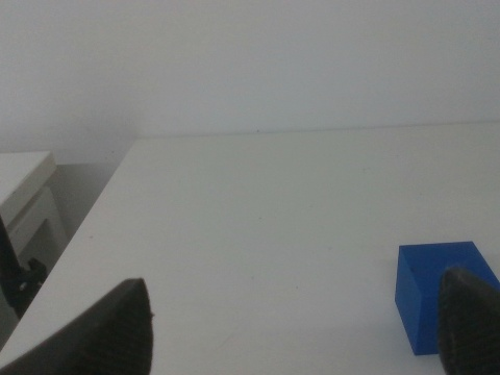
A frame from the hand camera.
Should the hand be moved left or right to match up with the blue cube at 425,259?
Confirmed: right.
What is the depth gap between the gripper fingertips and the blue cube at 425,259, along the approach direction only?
The blue cube at 425,259: 16.6 cm.
